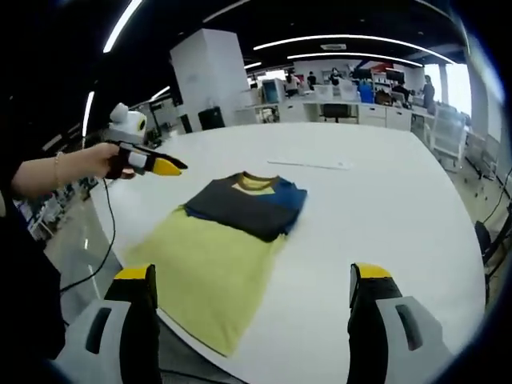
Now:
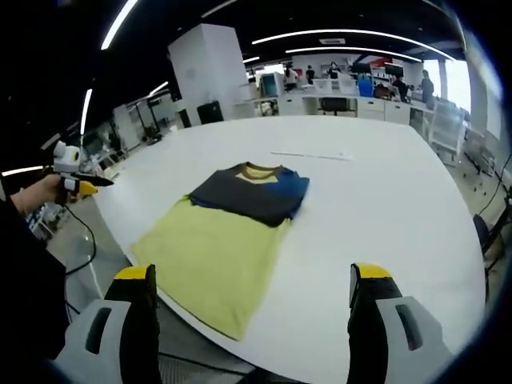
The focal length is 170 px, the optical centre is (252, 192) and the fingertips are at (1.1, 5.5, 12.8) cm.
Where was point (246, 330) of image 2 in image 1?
[236, 345]
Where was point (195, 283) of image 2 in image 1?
[187, 297]
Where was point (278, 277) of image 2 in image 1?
[272, 291]
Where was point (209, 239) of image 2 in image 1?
[202, 252]
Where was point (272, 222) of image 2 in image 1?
[267, 236]
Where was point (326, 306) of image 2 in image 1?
[321, 319]
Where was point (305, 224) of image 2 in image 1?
[301, 236]
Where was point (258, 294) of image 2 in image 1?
[249, 311]
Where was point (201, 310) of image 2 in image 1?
[191, 324]
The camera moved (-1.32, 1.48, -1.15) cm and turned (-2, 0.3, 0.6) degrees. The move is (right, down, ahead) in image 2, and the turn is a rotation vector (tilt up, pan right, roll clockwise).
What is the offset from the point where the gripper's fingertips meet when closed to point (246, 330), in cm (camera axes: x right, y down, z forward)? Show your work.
In image 1: (236, 345)
Lens distortion: too large to triangulate
Depth ≈ 18.4 cm
Right of the camera ≈ -0.9 cm
Down from the camera ≈ 19.7 cm
From the fingertips = (right, down, depth) - fingertips = (-0.9, 19.7, 18.4) - (1.1, 5.5, 12.8) = (-2.0, 14.2, 5.6) cm
Between the fingers? no
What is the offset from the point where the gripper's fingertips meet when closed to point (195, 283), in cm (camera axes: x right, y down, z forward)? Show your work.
In image 1: (187, 297)
Lens distortion: too large to triangulate
Depth ≈ 26.2 cm
Right of the camera ≈ -10.3 cm
Down from the camera ≈ 16.4 cm
From the fingertips = (right, down, depth) - fingertips = (-10.3, 16.4, 26.2) - (1.1, 5.5, 12.8) = (-11.4, 10.9, 13.4) cm
Between the fingers? no
